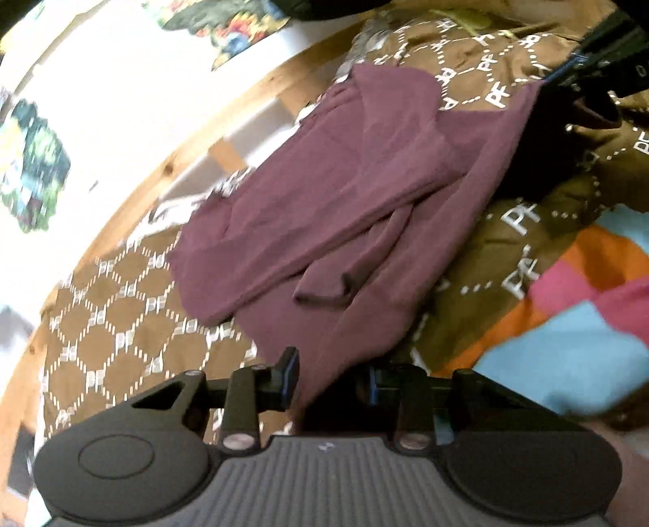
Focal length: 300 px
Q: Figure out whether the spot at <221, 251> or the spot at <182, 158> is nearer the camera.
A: The spot at <221, 251>.
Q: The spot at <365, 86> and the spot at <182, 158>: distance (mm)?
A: About 387 millimetres.
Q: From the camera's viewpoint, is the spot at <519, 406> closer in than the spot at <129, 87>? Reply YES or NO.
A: YES.
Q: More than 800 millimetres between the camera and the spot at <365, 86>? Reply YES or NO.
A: NO.
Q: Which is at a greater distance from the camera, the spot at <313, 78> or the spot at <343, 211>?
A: The spot at <313, 78>.
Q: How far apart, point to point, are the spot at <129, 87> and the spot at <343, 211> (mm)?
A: About 607 millimetres.
